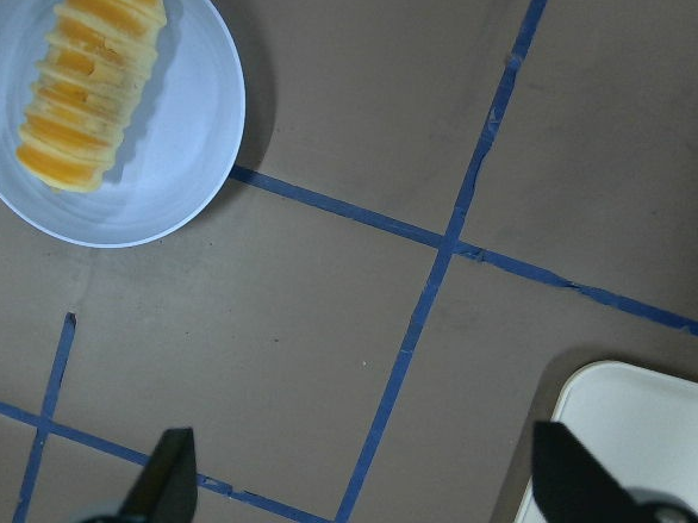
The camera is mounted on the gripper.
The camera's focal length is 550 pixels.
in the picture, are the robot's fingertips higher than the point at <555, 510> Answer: Yes.
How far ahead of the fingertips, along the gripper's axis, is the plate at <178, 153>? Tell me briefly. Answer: Looks like 0.243 m.
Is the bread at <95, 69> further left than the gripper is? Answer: yes
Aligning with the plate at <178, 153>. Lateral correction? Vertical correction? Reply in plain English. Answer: 0.112 m to the left and 0.091 m up in the gripper's frame.
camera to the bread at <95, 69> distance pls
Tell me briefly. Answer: 0.348 m, roughly.
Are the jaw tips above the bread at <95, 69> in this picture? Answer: No.
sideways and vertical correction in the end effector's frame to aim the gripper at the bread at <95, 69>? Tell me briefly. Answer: Shift 0.153 m to the left and 0.141 m up.
